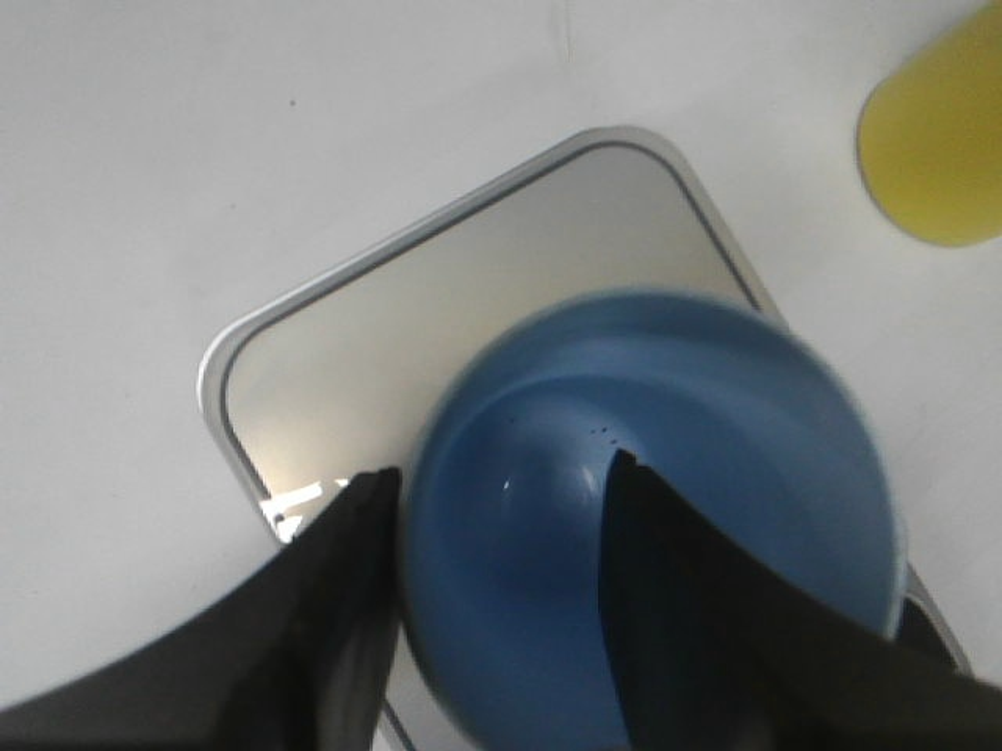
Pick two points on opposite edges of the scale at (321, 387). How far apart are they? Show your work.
True size ≈ 14.0 cm
Opposite edges: (215, 436), (716, 211)
Size in the image = √((716 − 215)² + (436 − 211)²) = 549 px
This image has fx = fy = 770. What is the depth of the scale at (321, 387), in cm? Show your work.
Depth = focal length × true size / size in the image = 770 × 14.0 / 549 = 19.6 cm
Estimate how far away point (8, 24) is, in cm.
22.6
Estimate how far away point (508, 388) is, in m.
0.174
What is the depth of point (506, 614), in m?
0.157
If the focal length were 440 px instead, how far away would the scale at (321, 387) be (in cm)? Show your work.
Depth = focal length × true size / size in the image = 440 × 14.0 / 549 = 11.2 cm
